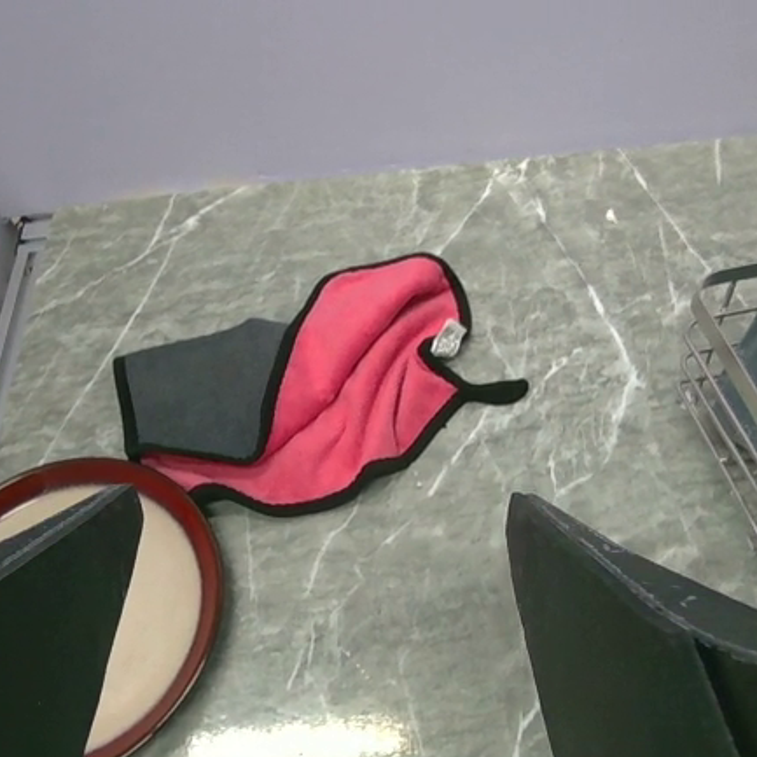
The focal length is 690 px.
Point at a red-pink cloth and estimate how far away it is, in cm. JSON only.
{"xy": [319, 387], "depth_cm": 49.0}
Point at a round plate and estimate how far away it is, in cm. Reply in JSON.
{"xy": [144, 612], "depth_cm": 42.2}
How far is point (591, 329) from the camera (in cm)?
52.1
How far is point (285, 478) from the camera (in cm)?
46.4
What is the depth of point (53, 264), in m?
0.601
